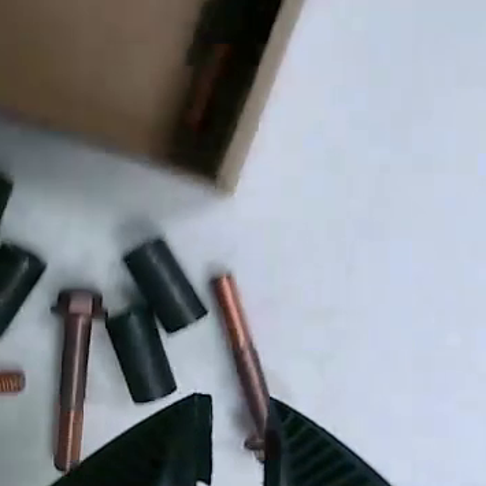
**Question:** How wide does the sleeves at column 140, row 352 measure?
**Answer:** It's about 1.7 centimeters across.

**Question:** From end to end, how long is the sleeves at column 140, row 352?
**Answer:** Approximately 3.5 centimeters.

**Question:** What's the distance from my viewpoint to the cardboard box at column 4, row 67?
**Answer:** Close to 21.7 centimeters.

**Question:** i need the depth for the sleeves at column 140, row 352
**Answer:** Depth: 22.0 centimeters.

